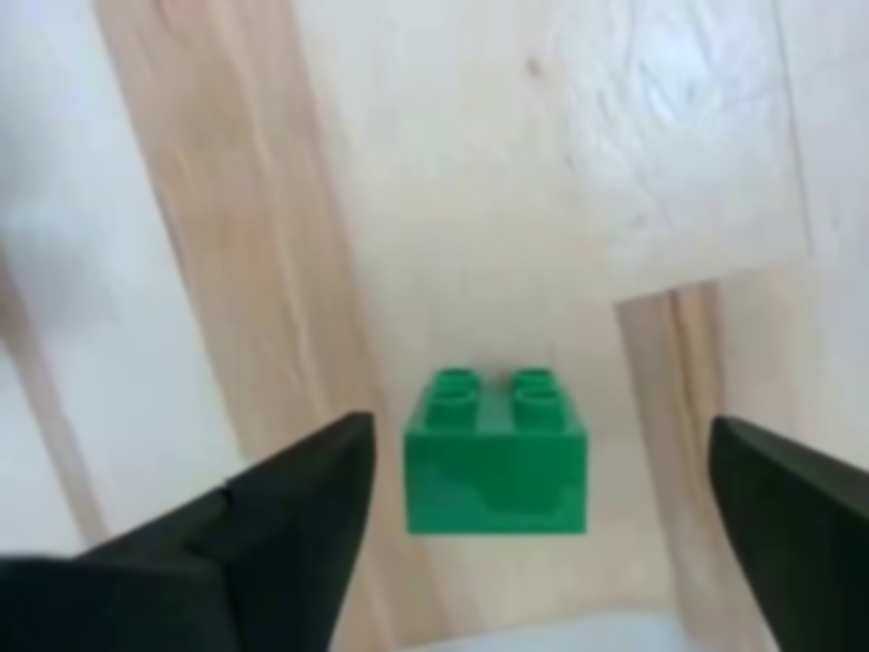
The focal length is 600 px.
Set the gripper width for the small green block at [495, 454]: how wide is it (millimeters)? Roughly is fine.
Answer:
32
